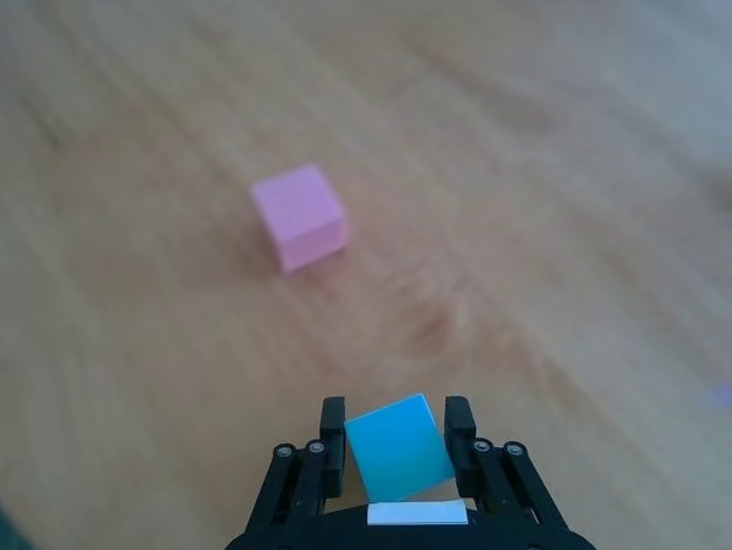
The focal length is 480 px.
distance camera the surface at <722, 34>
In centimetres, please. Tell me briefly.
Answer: About 30.4 cm from the camera.
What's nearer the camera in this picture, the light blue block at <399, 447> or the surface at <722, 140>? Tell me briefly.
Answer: The light blue block at <399, 447> is closer.
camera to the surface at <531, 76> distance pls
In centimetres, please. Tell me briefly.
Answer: Somewhere near 28.2 cm.
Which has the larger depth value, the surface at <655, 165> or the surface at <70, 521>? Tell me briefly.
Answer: The surface at <655, 165>, I'd say.
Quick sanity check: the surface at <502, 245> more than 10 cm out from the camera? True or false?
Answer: true
